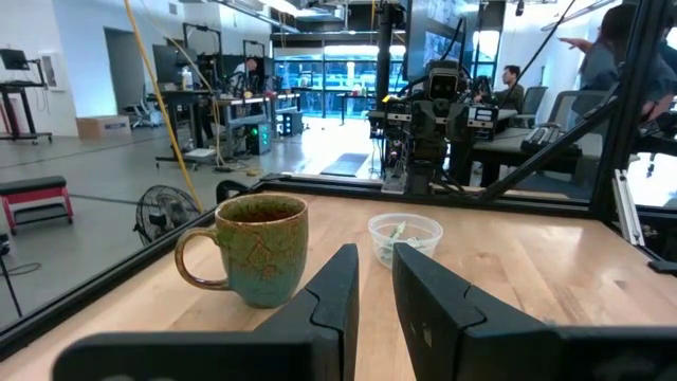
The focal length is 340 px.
Please say whether the cup seen at <259, 233> lies to the right of the robot's hand. (Y/N)
N
Going 9.8 cm along the direction the fingers point: short of the cup seen at <259, 233> still? (Y/N)
Y
